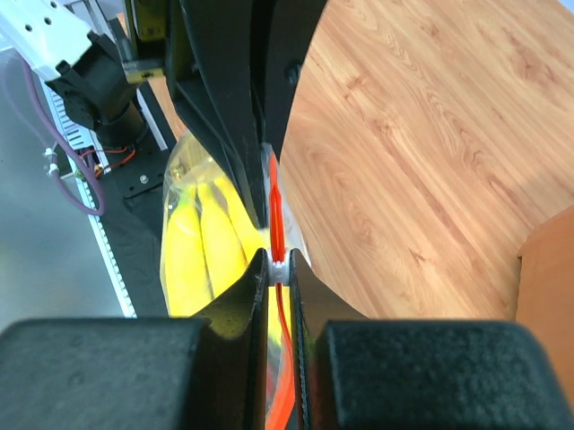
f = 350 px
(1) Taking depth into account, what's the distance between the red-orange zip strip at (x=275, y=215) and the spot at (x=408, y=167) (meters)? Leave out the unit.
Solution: 0.386
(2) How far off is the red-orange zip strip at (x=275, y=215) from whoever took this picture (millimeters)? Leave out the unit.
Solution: 142
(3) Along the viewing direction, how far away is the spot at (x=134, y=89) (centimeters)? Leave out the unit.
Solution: 39.9
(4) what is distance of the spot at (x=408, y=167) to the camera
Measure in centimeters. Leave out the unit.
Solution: 47.9
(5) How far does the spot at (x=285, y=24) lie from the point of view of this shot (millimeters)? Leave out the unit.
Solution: 112
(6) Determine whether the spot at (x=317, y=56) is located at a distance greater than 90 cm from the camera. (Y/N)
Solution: N
